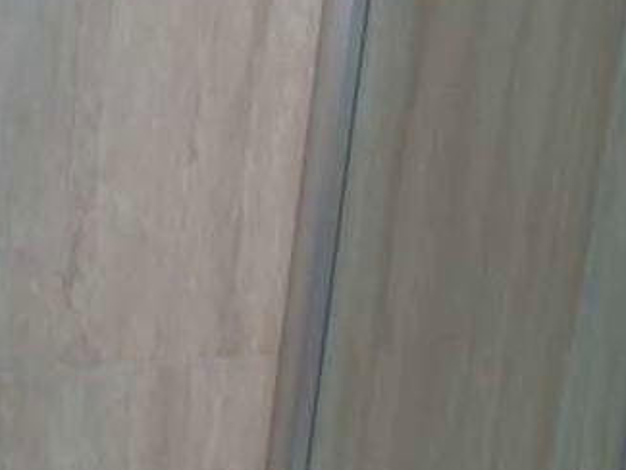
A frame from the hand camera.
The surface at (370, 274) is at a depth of 74.5cm.
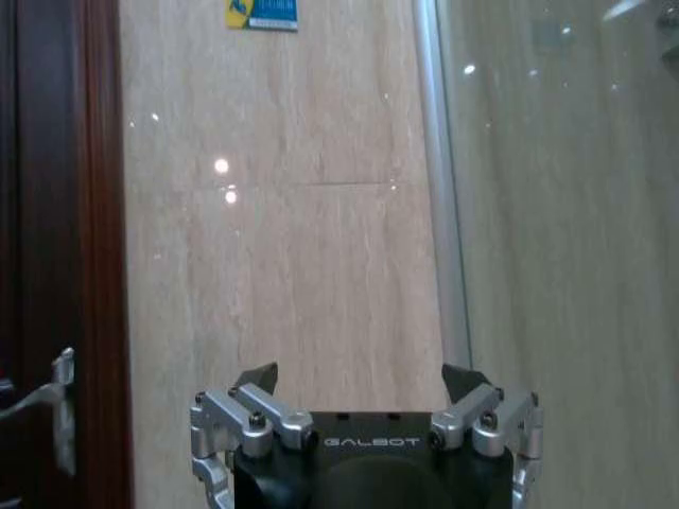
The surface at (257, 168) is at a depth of 52.9cm.
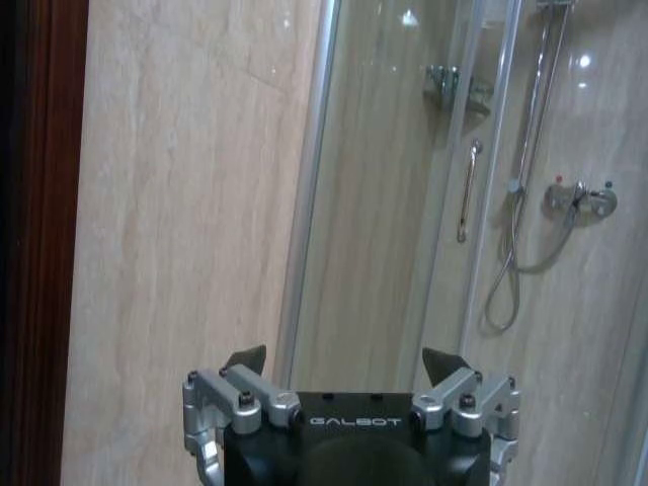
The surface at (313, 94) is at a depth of 83.0cm.
